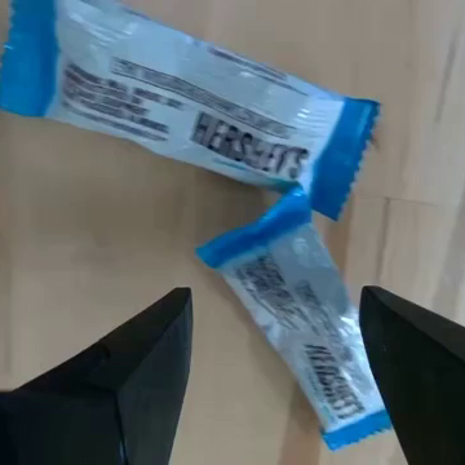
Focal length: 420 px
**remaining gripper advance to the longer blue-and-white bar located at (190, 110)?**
0.9 cm.

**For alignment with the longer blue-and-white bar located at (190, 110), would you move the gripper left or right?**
Left.

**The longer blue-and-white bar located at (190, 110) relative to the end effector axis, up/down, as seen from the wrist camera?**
Up by 4.8 cm.

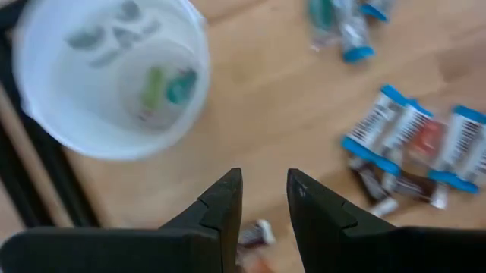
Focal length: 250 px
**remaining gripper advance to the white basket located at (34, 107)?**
9.7 cm.

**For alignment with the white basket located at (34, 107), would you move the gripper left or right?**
Left.

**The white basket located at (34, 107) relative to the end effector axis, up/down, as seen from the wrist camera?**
Up by 1.2 cm.

